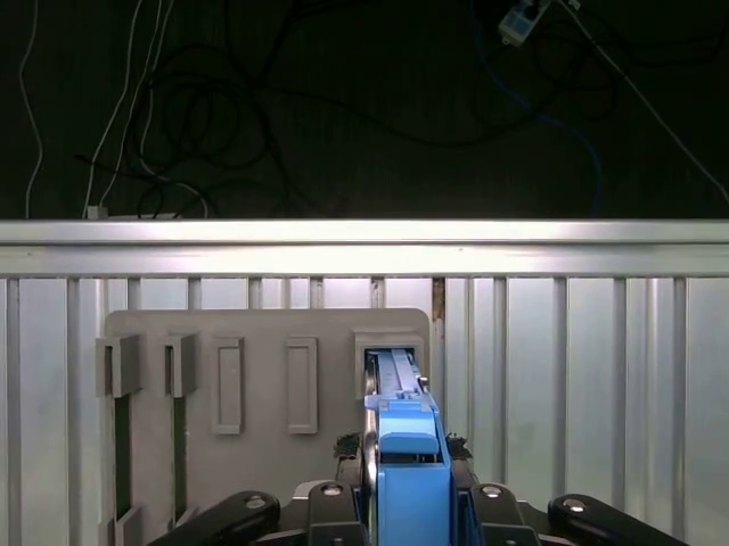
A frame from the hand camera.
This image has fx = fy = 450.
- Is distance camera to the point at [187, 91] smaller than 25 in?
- No
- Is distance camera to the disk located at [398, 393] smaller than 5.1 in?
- No
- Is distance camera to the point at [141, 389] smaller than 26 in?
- Yes
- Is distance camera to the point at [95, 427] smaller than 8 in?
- No
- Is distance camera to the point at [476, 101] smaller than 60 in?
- Yes
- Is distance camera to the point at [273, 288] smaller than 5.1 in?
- No
